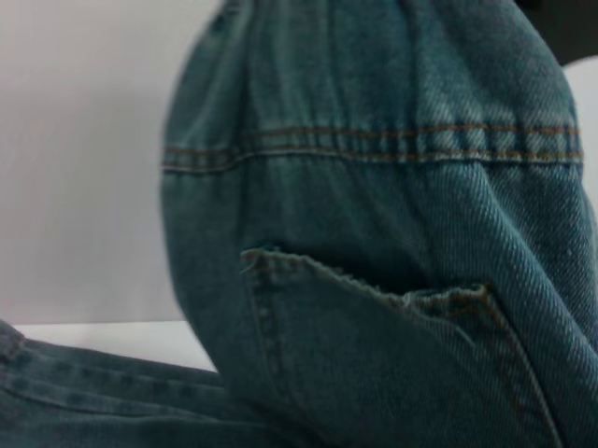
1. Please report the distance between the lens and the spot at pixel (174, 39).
32.6 cm
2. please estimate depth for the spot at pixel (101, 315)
38.4 cm
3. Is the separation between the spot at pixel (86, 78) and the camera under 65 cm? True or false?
True
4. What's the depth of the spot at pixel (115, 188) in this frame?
34.8 cm
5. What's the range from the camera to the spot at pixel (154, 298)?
40.1 cm
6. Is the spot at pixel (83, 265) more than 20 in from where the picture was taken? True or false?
False
